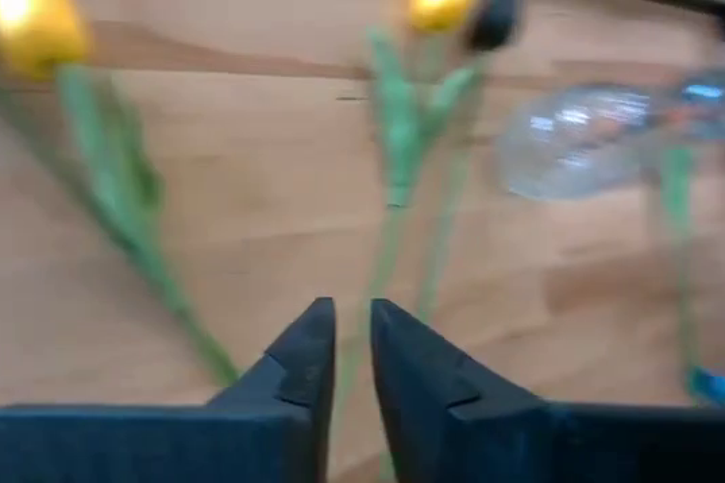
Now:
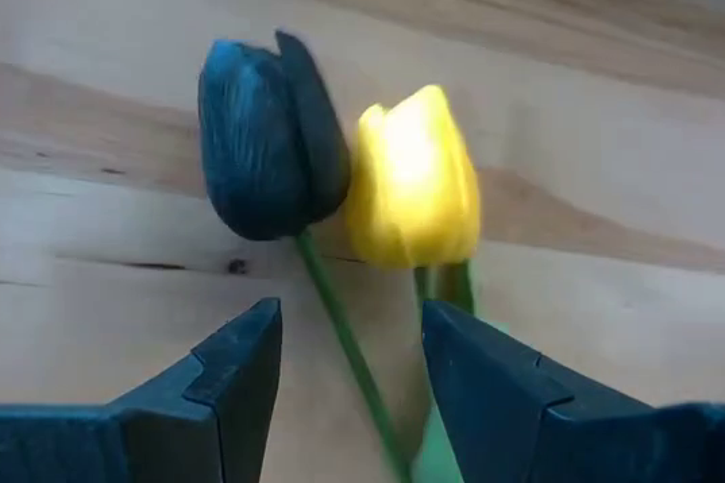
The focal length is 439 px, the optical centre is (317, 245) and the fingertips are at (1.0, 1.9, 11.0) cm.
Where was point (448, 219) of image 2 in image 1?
[49, 26]
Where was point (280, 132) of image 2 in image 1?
out of view
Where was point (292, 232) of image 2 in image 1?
out of view
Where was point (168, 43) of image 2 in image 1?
out of view
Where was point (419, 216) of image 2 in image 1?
[20, 21]
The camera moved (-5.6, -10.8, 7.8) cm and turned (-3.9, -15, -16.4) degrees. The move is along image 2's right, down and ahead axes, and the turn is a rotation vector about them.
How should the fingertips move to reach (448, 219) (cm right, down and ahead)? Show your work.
Same point in image 1: (49, 26)
Lens distortion: small
Corrected for the turn = (49, 26) rotated by (3.9, 15, 16.4) degrees = (249, -37)
Disparity in y = -37 - 219 = -256 px
Pixels from centre = -37 - 245 = -282 px
Depth = (focal length * move down - pixels from centre * move ahead) / disparity = (439 * (-10.8) - (-282) * 7.8) / (-256) = (-4741.2 - (-2199.6)) / (-256) = -2541.6 / (-256) = 9.9 cm
Right of the camera = (x - centre x) * depth / focal length = (448 - 317) * 9.9 / 439 = 3.0 cm
Down from the camera = (y - centre y) * depth / focal length = (219 - 245) * 9.9 / 439 = -0.6 cm
From the fingertips = (right, down, depth) - fingertips = (3.0, -0.6, 9.9) - (1.0, 1.9, 11.0) = (2.0, -2.5, -1.1) cm
Is that point where the fingertips would close? no
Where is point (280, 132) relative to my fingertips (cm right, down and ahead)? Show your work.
Same point in image 1: out of view, so can't triangulate
Depth ~ 9.2 cm
Right of the camera = (x - centre x) * depth / focal length = (280 - 317) * 9.2 / 439 = -0.8 cm
Down from the camera = (y - centre y) * depth / focal length = (132 - 245) * 9.2 / 439 = -2.4 cm
From the fingertips = (right, down, depth) - fingertips = (-0.8, -2.4, 9.2) - (1.0, 1.9, 11.0) = (-1.8, -4.3, -1.8) cm
Is that point where the fingertips would close? no
